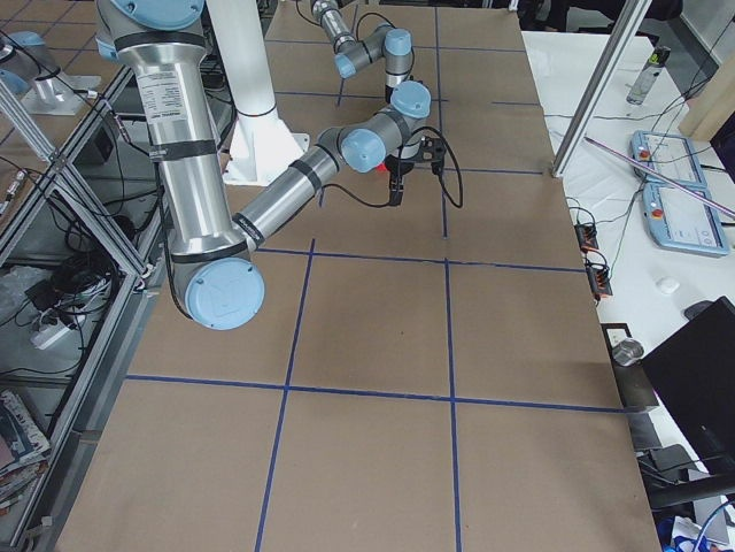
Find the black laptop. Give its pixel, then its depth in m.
(693, 370), 0.855 m
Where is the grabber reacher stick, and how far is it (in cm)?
(727, 211), 141.7 cm
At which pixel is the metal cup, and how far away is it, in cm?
(627, 351), 109.3 cm
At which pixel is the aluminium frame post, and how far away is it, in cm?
(633, 20), 101.6 cm
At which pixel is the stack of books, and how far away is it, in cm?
(24, 451), 153.0 cm
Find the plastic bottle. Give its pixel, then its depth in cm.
(658, 59), 170.7 cm
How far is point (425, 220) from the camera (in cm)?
133.5
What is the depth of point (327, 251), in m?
1.26
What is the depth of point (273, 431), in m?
0.97
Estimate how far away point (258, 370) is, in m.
1.05
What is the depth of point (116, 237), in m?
1.92
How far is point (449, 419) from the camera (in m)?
0.98
